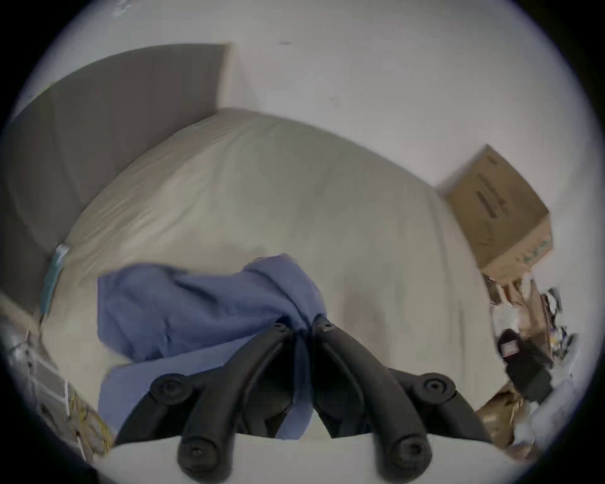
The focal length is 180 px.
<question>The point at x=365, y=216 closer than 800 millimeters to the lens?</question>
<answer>Yes</answer>
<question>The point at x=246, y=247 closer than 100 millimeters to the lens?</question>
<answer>No</answer>
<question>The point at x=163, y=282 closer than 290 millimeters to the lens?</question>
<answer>Yes</answer>
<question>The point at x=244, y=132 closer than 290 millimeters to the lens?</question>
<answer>No</answer>
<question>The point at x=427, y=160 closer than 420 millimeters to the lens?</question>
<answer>No</answer>
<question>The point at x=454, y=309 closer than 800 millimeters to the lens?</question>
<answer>Yes</answer>
